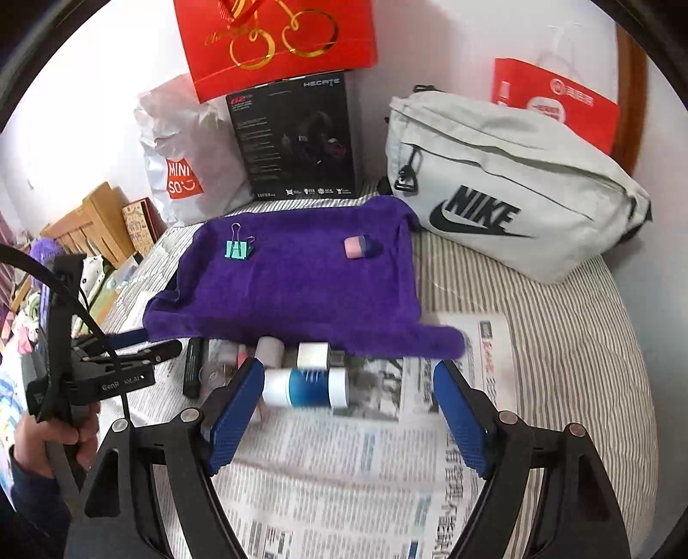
1. depth from camera for the spot at pixel [294, 198]
In cm, please. Number only.
48.3
2. depth from camera for the spot at pixel [152, 400]
In cm, please. Number only.
23.5
3. depth from camera for the white cube at [315, 355]
In cm, please. Number only.
24.1
4. depth from camera for the blue-and-white bottle at [307, 388]
In cm, please. Number only.
21.1
5. depth from camera for the black flat bar at [193, 365]
In cm, please. Number only.
25.7
6. depth from camera for the grey Nike bag at [507, 188]
In cm, please. Number only.
25.6
7. Estimate the true distance between the teal binder clip at [238, 250] and the pink eraser at [357, 248]. In cm, please. Number only.
18.3
8. What depth does the camera see the purple cloth at [297, 283] at, in cm? Number only.
33.1
